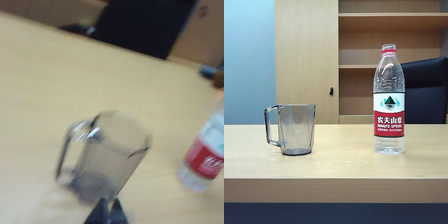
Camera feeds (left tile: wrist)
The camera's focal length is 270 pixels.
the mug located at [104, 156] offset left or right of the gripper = Left: 3.1 centimetres.
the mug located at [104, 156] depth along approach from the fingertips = 18.7 centimetres.
